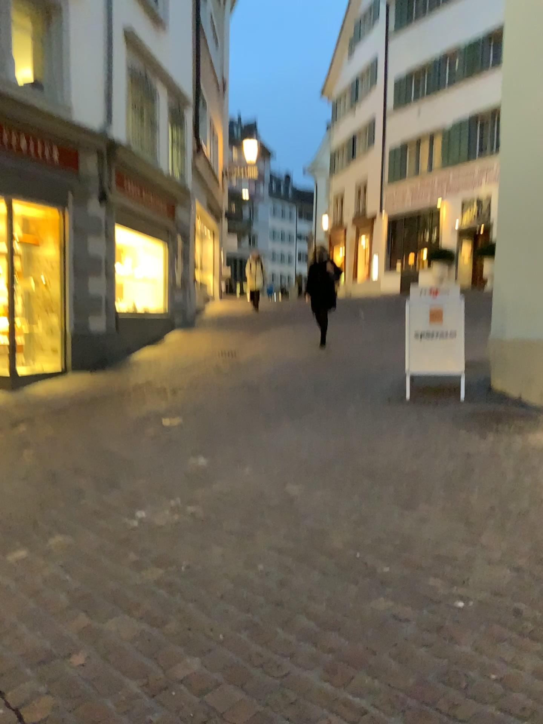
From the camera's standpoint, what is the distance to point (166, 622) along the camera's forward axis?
7.36ft

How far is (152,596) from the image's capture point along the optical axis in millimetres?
2428

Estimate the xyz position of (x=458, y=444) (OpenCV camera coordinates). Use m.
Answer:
(1.28, 0.61, 4.06)

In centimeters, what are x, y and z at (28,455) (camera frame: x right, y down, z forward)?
(-181, 76, 448)

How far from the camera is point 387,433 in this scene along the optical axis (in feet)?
14.1

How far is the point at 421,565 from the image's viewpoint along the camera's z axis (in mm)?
2502

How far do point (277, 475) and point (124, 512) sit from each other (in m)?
0.95

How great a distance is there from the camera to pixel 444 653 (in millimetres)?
1944

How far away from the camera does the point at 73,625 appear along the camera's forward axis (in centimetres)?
224

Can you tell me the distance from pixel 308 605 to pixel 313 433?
215cm

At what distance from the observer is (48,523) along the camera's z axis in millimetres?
3273

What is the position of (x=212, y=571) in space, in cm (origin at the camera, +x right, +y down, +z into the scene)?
(-25, 94, 260)

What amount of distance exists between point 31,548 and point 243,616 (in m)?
1.31

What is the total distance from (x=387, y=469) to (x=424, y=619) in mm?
1642

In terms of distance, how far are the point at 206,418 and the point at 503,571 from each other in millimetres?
2837

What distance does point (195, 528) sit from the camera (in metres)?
3.04

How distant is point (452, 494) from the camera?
329 centimetres
